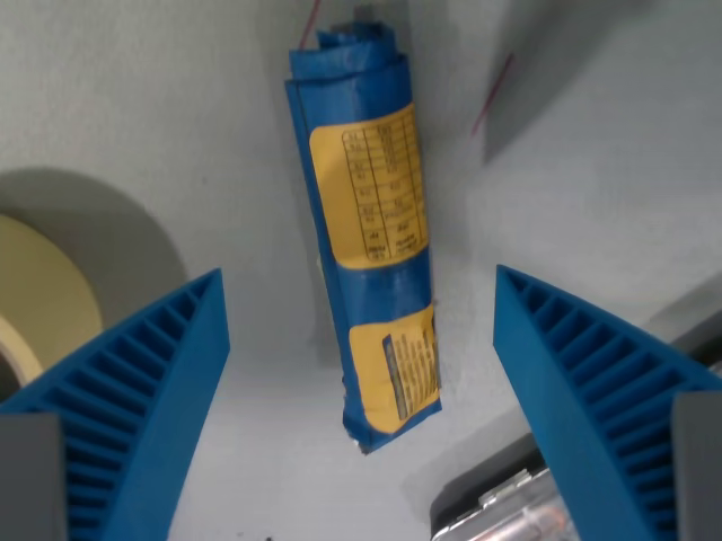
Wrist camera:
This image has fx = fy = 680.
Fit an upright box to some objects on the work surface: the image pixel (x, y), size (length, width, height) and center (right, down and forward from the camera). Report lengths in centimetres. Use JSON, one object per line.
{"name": "blue rolled package", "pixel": [351, 104], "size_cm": [14.8, 3.7, 3.0], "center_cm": [0.4, -0.7, 24.0]}

